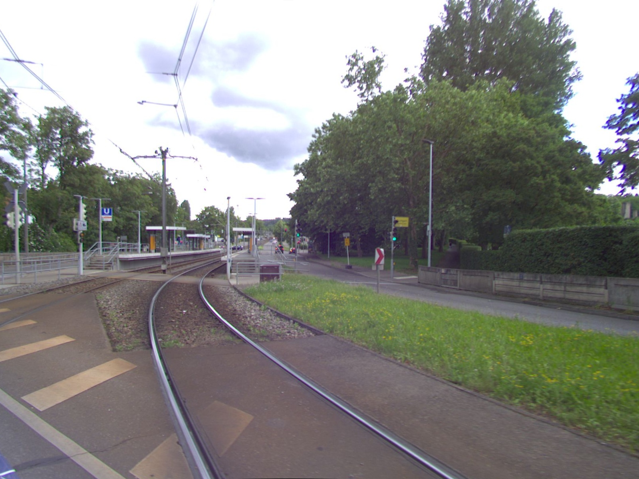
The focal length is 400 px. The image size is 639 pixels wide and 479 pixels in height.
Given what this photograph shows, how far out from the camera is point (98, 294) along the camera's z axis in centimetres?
1222

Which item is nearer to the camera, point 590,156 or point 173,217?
point 590,156

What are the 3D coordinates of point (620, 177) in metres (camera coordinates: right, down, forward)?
(12.89, -2.62, 18.14)

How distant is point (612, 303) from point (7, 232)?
47117 millimetres

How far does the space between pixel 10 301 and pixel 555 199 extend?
24931mm

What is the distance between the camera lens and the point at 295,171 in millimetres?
55824

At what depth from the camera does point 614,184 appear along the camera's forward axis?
16.7 metres

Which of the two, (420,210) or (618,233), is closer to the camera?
(618,233)

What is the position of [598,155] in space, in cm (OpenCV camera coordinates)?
(1118, -328, 1690)

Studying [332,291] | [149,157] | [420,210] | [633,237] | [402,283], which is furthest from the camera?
[420,210]

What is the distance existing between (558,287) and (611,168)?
5.24 m

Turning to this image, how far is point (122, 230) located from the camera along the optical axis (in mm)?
63510

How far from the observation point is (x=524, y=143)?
23686 millimetres

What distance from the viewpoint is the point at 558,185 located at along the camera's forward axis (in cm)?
2377

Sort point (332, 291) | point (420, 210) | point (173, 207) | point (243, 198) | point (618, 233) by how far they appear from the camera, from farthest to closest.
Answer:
point (173, 207) > point (420, 210) > point (243, 198) > point (618, 233) > point (332, 291)

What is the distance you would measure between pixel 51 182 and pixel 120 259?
2079cm

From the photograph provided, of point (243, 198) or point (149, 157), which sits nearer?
point (149, 157)

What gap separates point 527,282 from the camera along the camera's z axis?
1446cm

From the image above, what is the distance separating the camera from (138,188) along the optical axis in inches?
2492

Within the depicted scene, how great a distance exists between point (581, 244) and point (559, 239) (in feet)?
3.06

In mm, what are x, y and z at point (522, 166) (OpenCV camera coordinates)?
(11096, -3907, 22719)

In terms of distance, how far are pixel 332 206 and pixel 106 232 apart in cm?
3979

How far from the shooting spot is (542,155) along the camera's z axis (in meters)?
23.7
